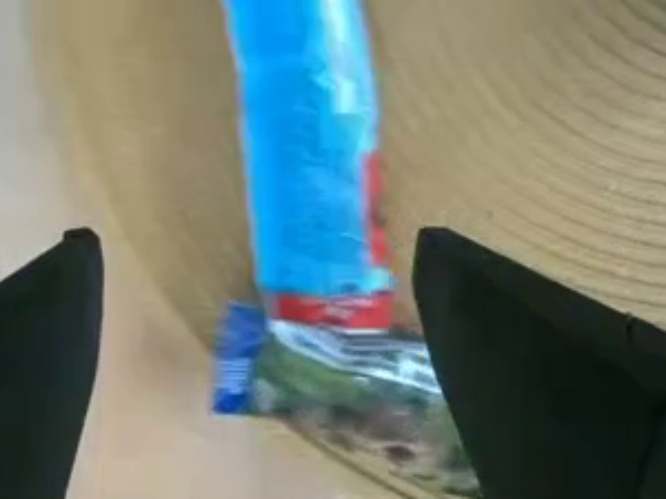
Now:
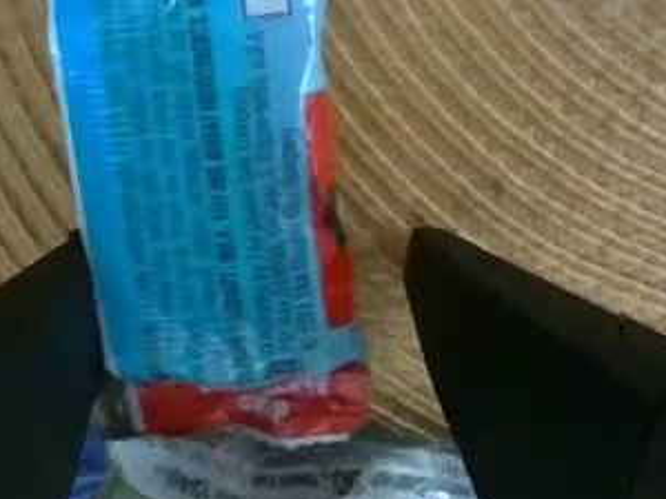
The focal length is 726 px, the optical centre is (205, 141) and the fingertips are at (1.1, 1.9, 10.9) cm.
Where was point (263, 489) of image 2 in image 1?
[347, 355]
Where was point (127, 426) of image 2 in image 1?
[277, 318]
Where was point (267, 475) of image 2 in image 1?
[348, 349]
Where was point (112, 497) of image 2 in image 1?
[271, 348]
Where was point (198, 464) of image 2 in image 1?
[312, 336]
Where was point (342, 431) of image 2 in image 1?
[381, 327]
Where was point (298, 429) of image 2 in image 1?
[358, 323]
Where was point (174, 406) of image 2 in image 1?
[295, 306]
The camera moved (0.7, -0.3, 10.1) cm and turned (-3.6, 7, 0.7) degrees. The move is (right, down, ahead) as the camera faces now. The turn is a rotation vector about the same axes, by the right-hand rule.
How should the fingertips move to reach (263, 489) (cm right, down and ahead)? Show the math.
In image 1: (347, 355)
Lens distortion: small
With the camera's turn undone = (347, 355) rotated by (3.6, -7, -0.7) degrees = (257, 302)
Parallax in y = 302 - 489 = -187 px
Pixels from centre = 302 - 141 = 161 px
Depth = (focal length * move down - pixels from centre * move ahead) / parallax = (726 * (-0.3) - 161 * 10.1) / (-187) = (-217.8 - 1626.1) / (-187) = -1843.9 / (-187) = 9.9 cm
Right of the camera = (x - centre x) * depth / focal length = (263 - 205) * 9.9 / 726 = 0.8 cm
Down from the camera = (y - centre y) * depth / focal length = (489 - 141) * 9.9 / 726 = 4.7 cm
Offset = (right, down, depth) - fingertips = (0.8, 4.7, 9.9) - (1.1, 1.9, 10.9) = (-0.3, 2.8, -1.0) cm
Between the fingers? no
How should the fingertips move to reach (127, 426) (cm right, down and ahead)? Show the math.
In image 1: (277, 318)
Lens distortion: small
With the camera's turn undone = (277, 318) rotated by (3.6, -7, -0.7) degrees = (190, 269)
Parallax in y = 269 - 426 = -157 px
Pixels from centre = 269 - 141 = 128 px
Depth = (focal length * move down - pixels from centre * move ahead) / parallax = (726 * (-0.3) - 128 * 10.1) / (-157) = (-217.8 - 1292.8) / (-157) = -1510.6 / (-157) = 9.6 cm
Right of the camera = (x - centre x) * depth / focal length = (127 - 205) * 9.6 / 726 = -1.0 cm
Down from the camera = (y - centre y) * depth / focal length = (426 - 141) * 9.6 / 726 = 3.8 cm
Offset = (right, down, depth) - fingertips = (-1.0, 3.8, 9.6) - (1.1, 1.9, 10.9) = (-2.1, 1.9, -1.3) cm
Between the fingers? maybe
